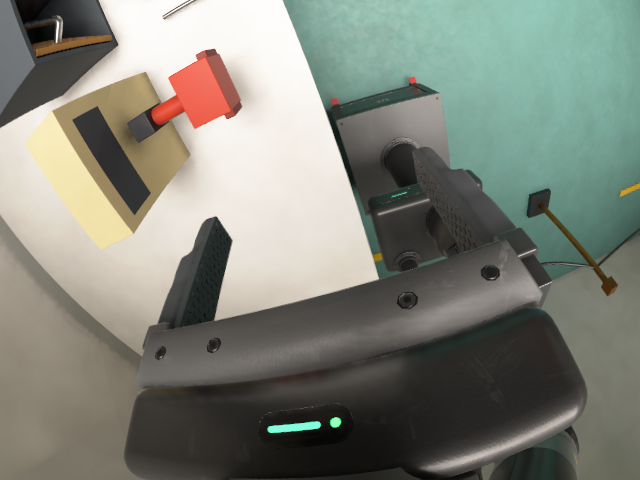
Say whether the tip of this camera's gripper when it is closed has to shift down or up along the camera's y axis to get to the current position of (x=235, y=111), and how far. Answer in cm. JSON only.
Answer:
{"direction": "up", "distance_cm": 16.5}

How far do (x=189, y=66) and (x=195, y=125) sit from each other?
8.9 cm

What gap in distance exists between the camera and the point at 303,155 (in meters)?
0.614

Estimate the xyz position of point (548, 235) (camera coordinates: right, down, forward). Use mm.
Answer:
(1991, -39, 1982)

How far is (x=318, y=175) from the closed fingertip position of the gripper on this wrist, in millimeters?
510

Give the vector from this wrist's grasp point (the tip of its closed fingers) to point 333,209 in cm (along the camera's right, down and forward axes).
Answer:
(3.6, -5.2, 55.7)

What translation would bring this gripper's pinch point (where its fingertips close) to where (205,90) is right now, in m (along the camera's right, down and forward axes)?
(-0.156, -0.184, 0.190)

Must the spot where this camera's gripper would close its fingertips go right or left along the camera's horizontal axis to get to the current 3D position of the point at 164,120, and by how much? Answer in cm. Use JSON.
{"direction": "left", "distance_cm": 24.3}

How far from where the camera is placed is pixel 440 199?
0.116 meters

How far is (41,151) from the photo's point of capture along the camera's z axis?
0.261 metres

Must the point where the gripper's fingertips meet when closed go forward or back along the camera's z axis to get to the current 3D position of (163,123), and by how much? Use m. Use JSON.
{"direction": "forward", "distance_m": 0.244}

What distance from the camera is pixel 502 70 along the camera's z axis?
3.868 feet

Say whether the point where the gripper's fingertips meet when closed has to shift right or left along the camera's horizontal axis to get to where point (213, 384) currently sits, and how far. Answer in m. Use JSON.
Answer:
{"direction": "left", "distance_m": 0.024}

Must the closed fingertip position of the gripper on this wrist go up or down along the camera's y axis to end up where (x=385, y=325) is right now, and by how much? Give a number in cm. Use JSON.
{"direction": "down", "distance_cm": 4.1}

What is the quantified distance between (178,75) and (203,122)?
3.18 inches

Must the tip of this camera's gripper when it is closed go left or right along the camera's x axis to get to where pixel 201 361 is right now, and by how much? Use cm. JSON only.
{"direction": "left", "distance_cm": 2.8}

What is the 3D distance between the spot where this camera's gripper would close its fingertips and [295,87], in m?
0.461

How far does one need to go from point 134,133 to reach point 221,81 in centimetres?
16.6

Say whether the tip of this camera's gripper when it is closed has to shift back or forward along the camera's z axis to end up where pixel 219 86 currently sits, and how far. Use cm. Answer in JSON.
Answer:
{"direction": "forward", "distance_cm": 19.0}

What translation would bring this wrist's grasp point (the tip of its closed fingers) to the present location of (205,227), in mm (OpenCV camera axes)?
(-59, 16, -5)
